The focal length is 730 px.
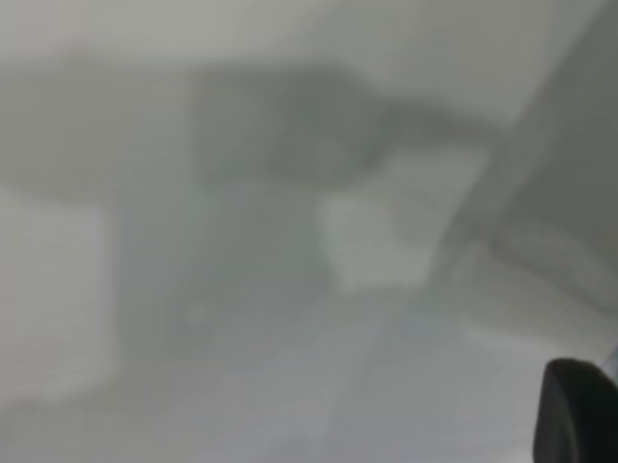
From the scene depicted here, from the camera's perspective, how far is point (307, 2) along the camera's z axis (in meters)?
0.172

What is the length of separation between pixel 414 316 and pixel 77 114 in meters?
0.094

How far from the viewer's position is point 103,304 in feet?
0.570

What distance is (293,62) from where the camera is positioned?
0.173m

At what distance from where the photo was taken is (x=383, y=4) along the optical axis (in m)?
0.175

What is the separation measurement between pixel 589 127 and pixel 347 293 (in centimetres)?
7.5

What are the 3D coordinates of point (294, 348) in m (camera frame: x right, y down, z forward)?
(-0.004, 0.029, 0.183)

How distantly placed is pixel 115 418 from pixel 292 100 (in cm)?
8.7

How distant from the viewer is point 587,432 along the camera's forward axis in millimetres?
102

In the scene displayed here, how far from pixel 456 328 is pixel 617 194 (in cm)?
5.5

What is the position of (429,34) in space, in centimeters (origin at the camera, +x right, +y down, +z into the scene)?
(2.9, -4.7, 17.8)

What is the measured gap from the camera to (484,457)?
0.195 meters

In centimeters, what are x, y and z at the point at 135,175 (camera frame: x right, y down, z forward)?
(-4.0, -1.3, 17.1)

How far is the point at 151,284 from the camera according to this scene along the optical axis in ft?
0.575

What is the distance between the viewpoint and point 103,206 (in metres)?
0.171

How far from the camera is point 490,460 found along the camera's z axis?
195 mm

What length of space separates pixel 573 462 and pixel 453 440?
3.61 inches

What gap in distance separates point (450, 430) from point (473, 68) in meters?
0.093
